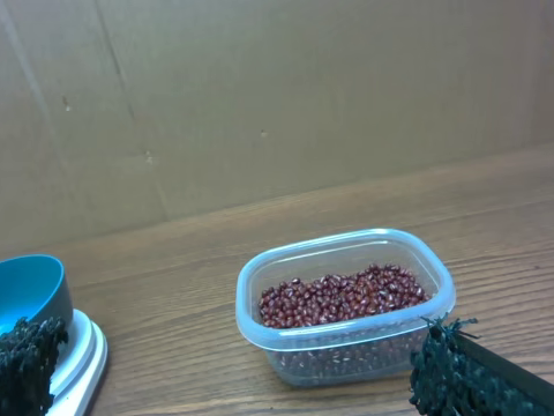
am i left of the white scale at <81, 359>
no
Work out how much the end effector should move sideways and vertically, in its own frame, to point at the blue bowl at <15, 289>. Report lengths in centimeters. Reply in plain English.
The sideways and vertical offset from the gripper's axis to the blue bowl at <15, 289> is 24.4 cm left and 17.5 cm down.
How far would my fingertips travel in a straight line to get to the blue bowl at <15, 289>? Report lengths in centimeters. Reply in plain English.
The gap from the gripper tips to the blue bowl at <15, 289> is around 39.1 cm.
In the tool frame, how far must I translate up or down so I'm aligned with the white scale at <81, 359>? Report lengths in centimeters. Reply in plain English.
In the gripper frame, the vertical correction needed to align with the white scale at <81, 359> is 19.1 cm down.
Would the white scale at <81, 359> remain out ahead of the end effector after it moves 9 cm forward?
yes
